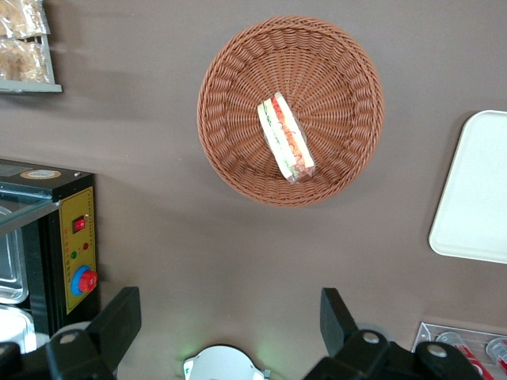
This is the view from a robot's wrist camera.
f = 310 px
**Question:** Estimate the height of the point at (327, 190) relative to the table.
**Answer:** Its height is 1.9 inches.

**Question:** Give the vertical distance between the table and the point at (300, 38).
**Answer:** Its height is 0.9 inches.

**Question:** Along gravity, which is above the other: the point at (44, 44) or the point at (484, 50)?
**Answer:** The point at (44, 44) is higher.

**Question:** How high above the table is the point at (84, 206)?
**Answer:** It's 1.9 inches up.

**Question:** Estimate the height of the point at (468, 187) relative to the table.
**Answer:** Its height is 0.0 inches.

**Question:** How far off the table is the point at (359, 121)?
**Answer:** Its height is 0.9 inches.

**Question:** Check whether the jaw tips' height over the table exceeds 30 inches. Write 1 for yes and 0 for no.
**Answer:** 0

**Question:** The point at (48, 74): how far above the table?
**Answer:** Its height is 1.1 inches.

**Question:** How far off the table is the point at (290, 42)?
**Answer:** It's 0.7 inches up.

